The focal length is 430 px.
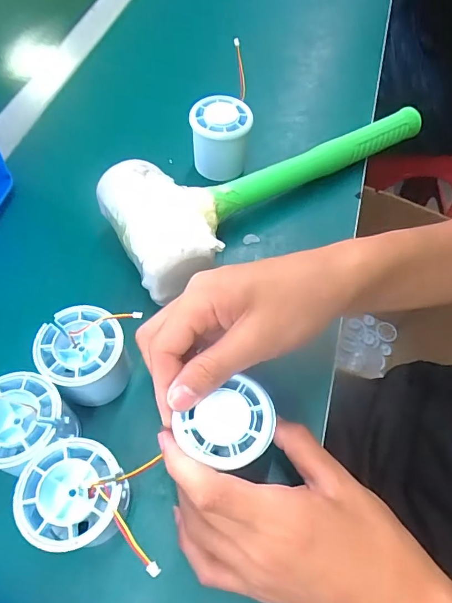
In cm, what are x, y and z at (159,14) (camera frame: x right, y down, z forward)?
(-14.9, -64.3, 95.6)

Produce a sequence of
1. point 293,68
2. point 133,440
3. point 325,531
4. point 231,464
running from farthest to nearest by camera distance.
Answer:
point 293,68
point 133,440
point 231,464
point 325,531

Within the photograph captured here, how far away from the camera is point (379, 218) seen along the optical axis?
84.3 cm

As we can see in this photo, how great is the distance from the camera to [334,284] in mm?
236

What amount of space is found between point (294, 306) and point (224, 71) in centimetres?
107.2

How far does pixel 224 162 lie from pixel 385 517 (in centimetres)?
31.4

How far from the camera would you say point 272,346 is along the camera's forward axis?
0.24 meters

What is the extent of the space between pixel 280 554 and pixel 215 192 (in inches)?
10.17

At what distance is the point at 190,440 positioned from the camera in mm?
241

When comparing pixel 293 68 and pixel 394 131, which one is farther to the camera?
pixel 293 68

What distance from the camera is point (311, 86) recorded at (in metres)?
0.51

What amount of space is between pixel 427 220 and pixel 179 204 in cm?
68.7

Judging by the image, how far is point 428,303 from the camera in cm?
30.4

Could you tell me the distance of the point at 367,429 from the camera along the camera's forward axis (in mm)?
484

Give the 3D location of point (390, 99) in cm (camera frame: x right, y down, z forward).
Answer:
(28.8, -35.3, 74.6)

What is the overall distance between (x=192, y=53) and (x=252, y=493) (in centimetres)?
113.0

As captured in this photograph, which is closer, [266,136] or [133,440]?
[133,440]

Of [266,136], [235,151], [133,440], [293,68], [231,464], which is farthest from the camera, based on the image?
[293,68]

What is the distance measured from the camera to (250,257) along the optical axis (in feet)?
1.24

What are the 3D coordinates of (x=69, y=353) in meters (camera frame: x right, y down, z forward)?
(-0.103, 0.034, 0.280)

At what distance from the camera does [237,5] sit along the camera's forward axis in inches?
36.56

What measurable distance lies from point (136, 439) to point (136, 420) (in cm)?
1.4

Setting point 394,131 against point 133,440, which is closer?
point 133,440
